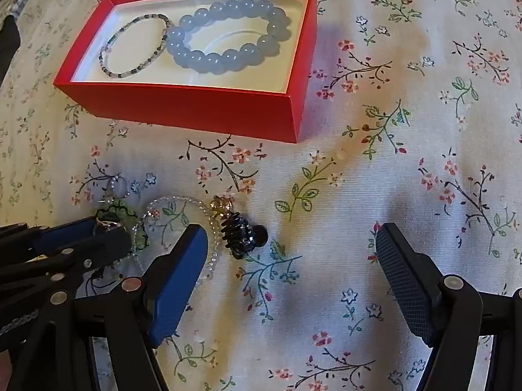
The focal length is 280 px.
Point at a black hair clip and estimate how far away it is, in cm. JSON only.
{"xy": [243, 236], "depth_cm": 14.9}
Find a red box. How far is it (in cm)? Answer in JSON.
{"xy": [183, 104], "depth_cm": 14.5}
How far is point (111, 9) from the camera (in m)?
0.18
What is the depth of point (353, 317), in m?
0.14
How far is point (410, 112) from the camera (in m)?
0.16
